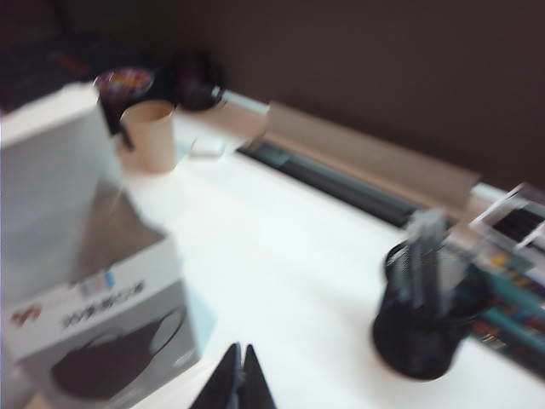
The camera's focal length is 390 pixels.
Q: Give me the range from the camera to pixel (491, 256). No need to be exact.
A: about 41 cm
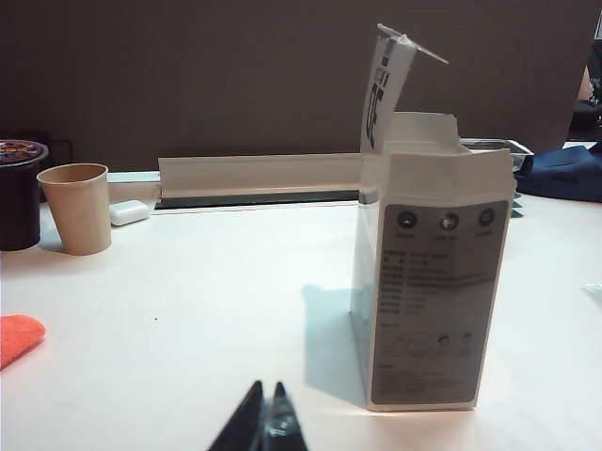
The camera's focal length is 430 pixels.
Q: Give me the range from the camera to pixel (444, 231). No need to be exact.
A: about 24 cm
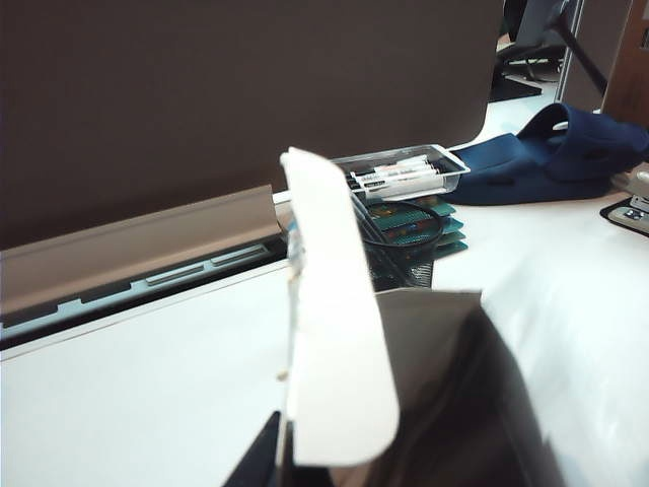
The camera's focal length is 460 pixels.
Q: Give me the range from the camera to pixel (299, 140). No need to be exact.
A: about 63 cm
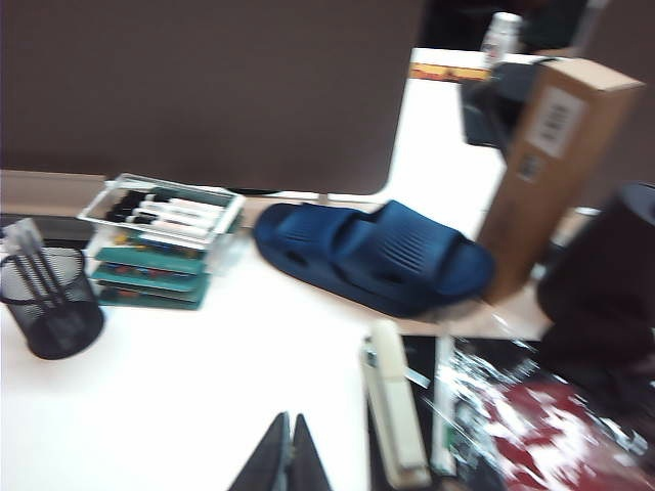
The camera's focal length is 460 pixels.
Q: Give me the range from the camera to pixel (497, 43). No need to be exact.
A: about 112 cm
